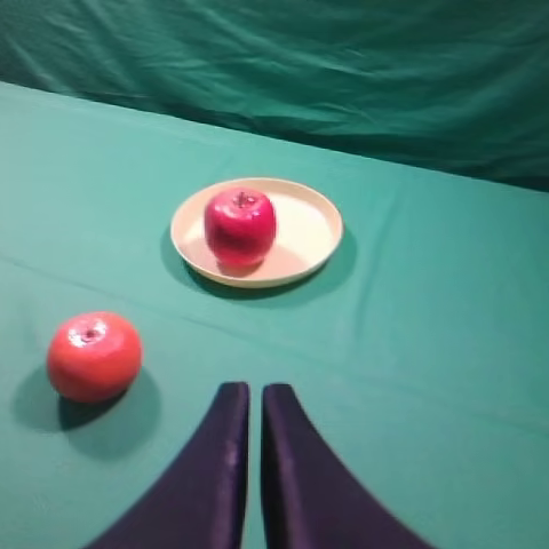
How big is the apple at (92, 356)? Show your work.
Actual size ≈ 7.2 cm
Edges: (47, 356), (141, 356)
Size in pixels = 141 − 47 = 94 px
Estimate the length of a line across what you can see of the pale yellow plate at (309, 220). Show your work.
Actual size ≈ 18.6 cm
Edges: (170, 232), (342, 232)
Size in pixels = 342 − 170 = 172 px
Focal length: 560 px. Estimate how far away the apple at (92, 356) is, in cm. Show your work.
Depth = focal length × actual size / size in pixels = 560 × 7.2 / 94 = 42.9 cm
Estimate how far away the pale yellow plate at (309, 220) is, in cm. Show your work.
Depth = focal length × actual size / size in pixels = 560 × 18.6 / 172 = 60.6 cm
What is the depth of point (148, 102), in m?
0.907
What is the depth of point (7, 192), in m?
0.710
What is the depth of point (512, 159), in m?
0.722
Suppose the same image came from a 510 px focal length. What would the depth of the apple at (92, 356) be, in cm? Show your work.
Depth = focal length × actual size / size in pixels = 510 × 7.2 / 94 = 39.1 cm
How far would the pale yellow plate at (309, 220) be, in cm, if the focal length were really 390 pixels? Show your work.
Depth = focal length × actual size / size in pixels = 390 × 18.6 / 172 = 42.2 cm
